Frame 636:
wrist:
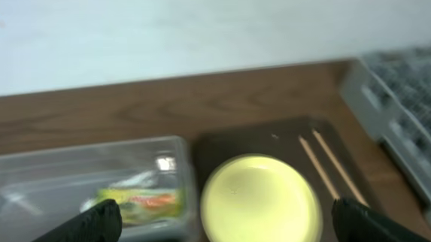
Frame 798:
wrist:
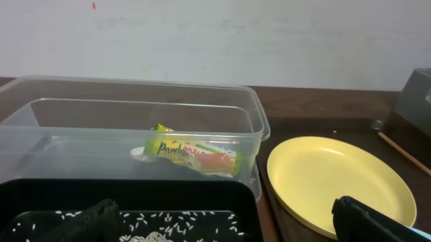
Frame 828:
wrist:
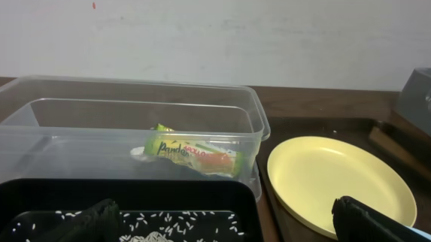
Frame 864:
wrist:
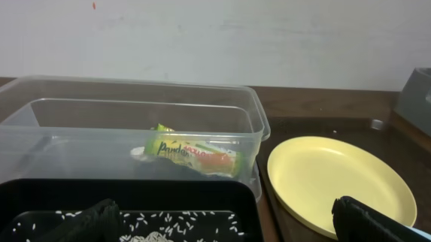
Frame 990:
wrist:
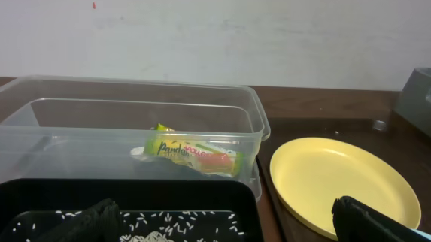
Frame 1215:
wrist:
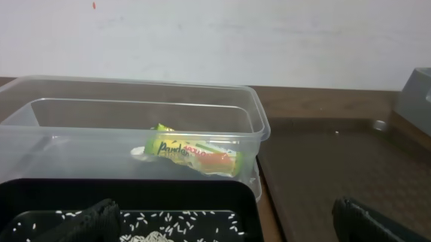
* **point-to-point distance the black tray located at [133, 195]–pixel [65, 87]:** 19.0 centimeters
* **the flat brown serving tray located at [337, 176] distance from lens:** 34.5 centimeters
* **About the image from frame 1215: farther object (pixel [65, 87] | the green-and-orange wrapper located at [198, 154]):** pixel [65, 87]
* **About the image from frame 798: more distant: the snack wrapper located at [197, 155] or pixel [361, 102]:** pixel [361, 102]
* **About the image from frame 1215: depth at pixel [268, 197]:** 30.6 centimeters
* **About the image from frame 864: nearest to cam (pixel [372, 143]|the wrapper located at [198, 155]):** the wrapper located at [198, 155]
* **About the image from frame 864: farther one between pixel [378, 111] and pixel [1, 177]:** pixel [378, 111]
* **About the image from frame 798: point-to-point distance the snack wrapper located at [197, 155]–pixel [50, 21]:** 47.8 centimeters
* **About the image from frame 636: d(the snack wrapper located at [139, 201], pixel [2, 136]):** 33.1 centimeters
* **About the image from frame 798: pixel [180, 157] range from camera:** 26.7 centimeters
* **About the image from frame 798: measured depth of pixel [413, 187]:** 33.4 centimeters
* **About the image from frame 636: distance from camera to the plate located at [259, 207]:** 40.3 centimeters
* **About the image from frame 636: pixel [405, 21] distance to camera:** 58.3 centimeters
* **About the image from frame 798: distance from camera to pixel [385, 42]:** 57.7 centimeters
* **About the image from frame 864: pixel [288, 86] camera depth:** 62.2 centimeters
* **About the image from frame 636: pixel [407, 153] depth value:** 41.0 centimeters
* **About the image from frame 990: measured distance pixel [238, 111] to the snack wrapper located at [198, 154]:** 12.4 centimeters
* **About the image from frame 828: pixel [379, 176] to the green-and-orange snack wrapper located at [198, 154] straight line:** 26.5 centimeters
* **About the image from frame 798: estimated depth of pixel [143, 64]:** 57.5 centimeters
